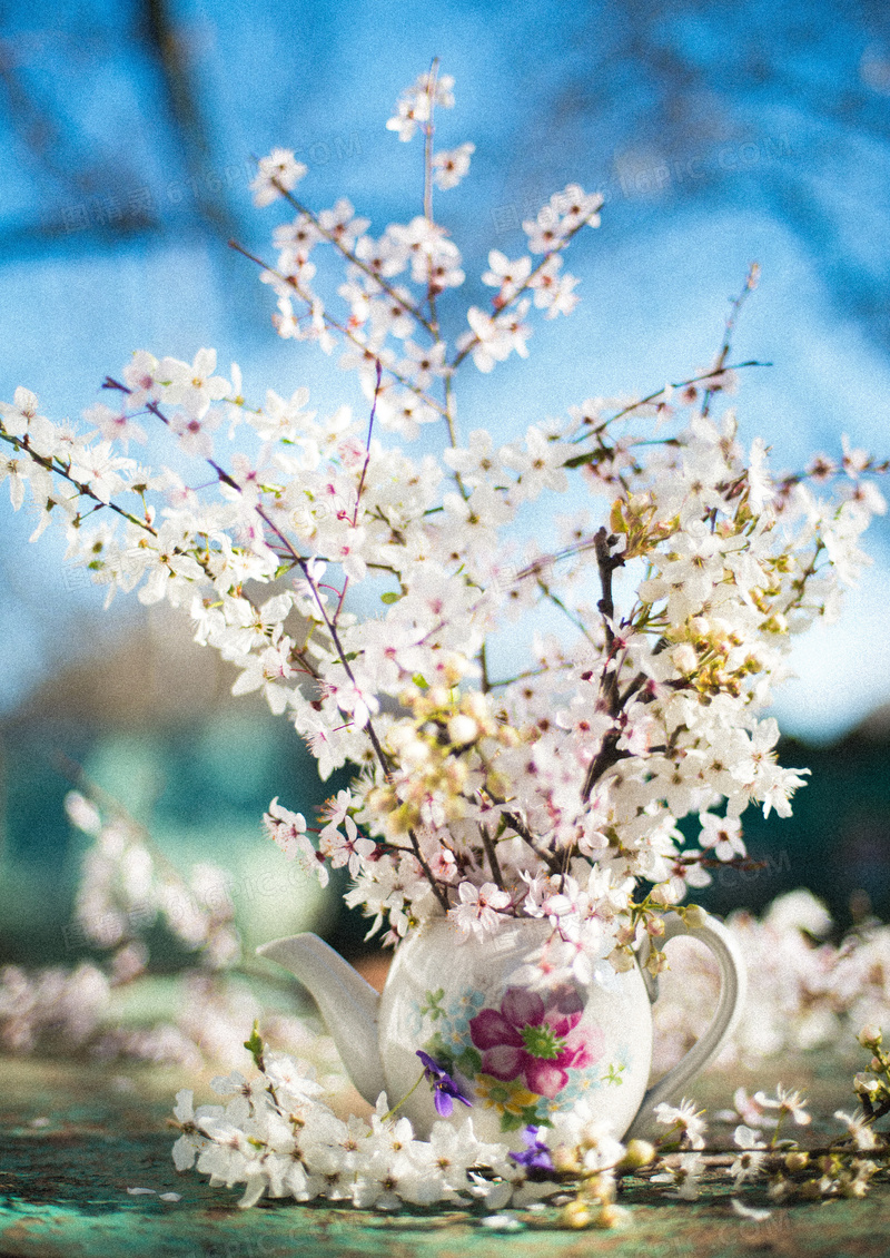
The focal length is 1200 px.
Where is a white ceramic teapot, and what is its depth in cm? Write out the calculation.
Location: (506, 1026)
Opposite edges: (261, 955), (722, 1042)
Size in the image = √((722 - 261)² + (1042 - 955)²) = 469 px
Actual size ≈ 19.5 cm
Depth = focal length × actual size / size in the image = 1200 × 19.5 / 469 = 49.9 cm
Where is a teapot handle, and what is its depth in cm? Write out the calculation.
Location: (718, 1020)
Opposite edges: (638, 1133), (725, 927)
Size in the image = √((725 - 638)² + (1133 - 927)²) = 224 px
Actual size ≈ 9.8 cm
Depth = focal length × actual size / size in the image = 1200 × 9.8 / 224 = 52.5 cm
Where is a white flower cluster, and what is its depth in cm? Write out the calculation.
Location: (329, 1145)
Opposite edges: (176, 1118), (523, 1182)
Size in the image = √((523 - 176)² + (1182 - 1118)²) = 353 px
Actual size ≈ 14.1 cm
Depth = focal length × actual size / size in the image = 1200 × 14.1 / 353 = 47.9 cm
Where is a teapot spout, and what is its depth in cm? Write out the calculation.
Location: (337, 1005)
Opposite edges: (296, 935), (385, 1089)
Size in the image = √((385 - 296)² + (1089 - 935)²) = 178 px
Actual size ≈ 8.0 cm
Depth = focal length × actual size / size in the image = 1200 × 8.0 / 178 = 53.9 cm
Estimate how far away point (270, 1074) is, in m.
0.496
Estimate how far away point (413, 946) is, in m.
0.522
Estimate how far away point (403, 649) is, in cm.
42.8
